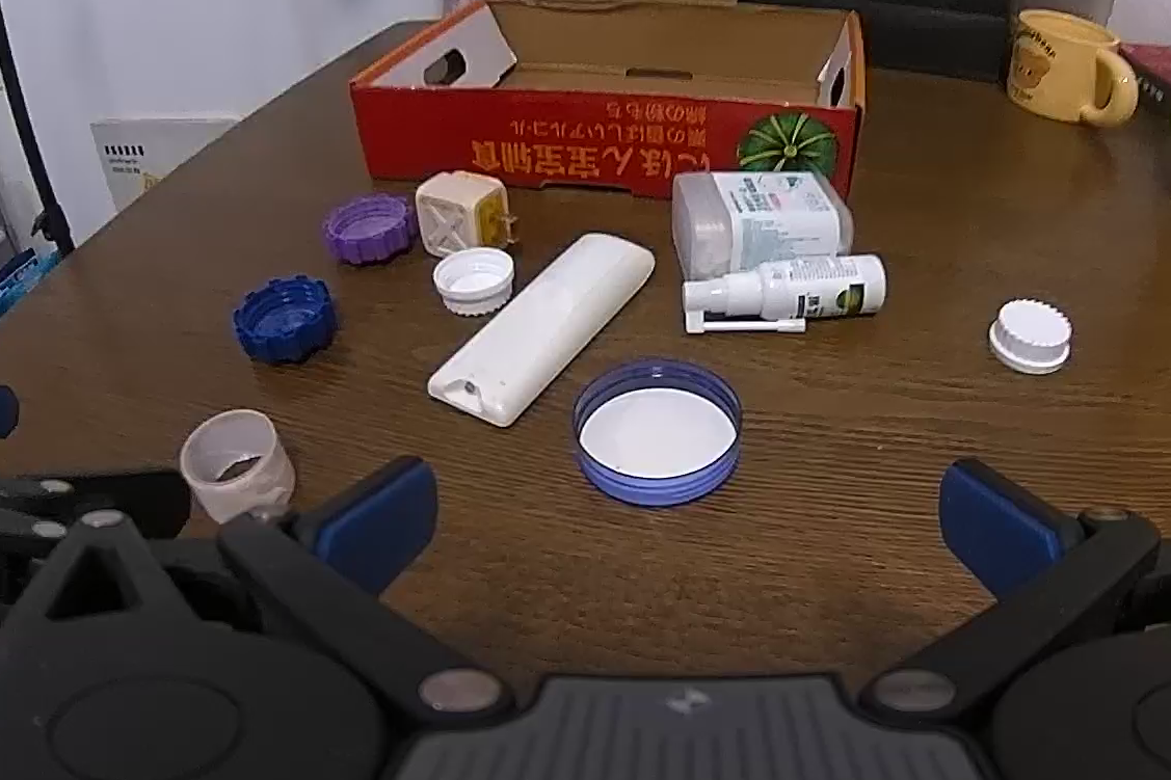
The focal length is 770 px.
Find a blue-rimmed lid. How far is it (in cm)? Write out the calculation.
Pixel: (657, 429)
Edge pixels: (574, 432), (739, 432)
Size in pixels = 739 - 574 = 165 px
True size ≈ 6.7 cm
Depth = focal length * true size / size in pixels = 770 * 6.7 / 165 = 31.3 cm
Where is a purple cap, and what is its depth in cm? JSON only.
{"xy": [374, 227], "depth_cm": 41.6}
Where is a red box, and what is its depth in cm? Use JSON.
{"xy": [472, 96], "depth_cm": 45.4}
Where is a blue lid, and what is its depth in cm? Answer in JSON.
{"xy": [287, 317], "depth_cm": 36.2}
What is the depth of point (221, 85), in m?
1.007
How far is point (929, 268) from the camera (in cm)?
41.8
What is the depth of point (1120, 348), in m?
0.357
